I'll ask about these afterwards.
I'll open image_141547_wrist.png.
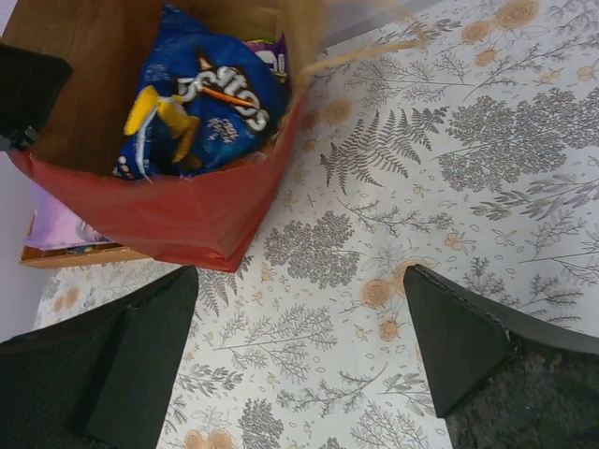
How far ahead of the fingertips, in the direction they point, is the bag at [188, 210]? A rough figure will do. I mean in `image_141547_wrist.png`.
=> Approximately 13cm
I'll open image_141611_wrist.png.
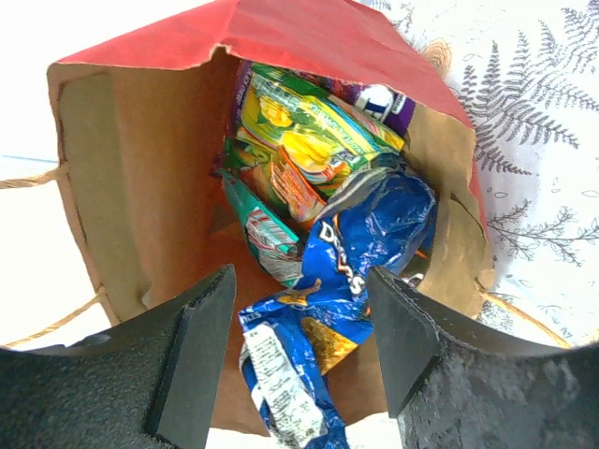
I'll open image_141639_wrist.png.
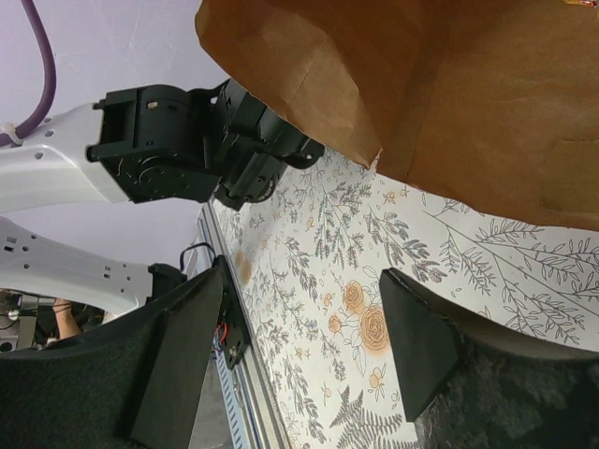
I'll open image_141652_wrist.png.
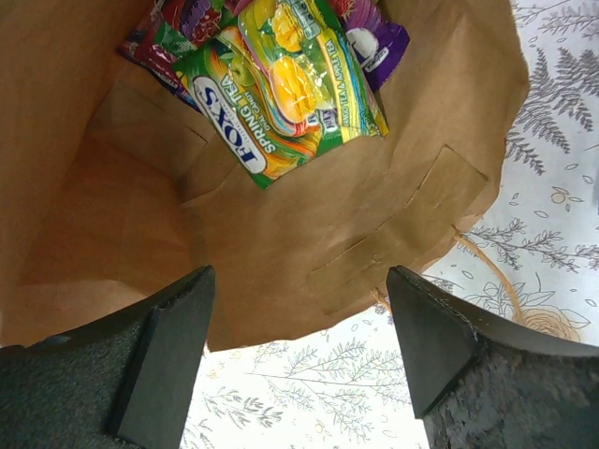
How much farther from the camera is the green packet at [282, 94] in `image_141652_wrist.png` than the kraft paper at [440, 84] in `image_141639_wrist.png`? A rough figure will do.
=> 5cm
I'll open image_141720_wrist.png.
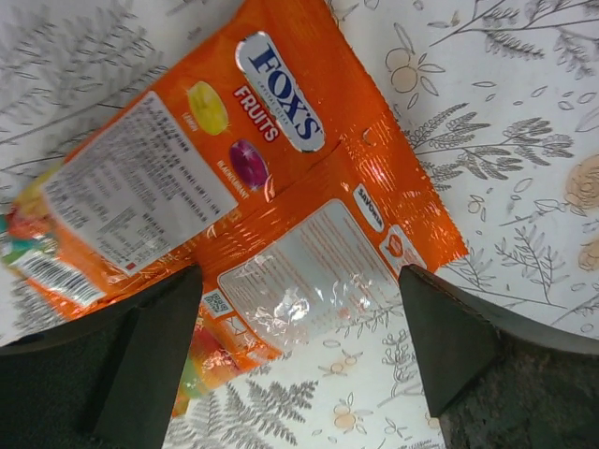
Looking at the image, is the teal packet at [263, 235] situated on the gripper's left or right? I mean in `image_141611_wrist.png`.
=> Left
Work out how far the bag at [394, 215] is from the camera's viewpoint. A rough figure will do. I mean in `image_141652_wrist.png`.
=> Approximately 29cm
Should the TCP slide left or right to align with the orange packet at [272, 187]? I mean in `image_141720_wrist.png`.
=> Left
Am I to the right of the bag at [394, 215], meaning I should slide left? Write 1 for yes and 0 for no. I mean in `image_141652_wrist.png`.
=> 0
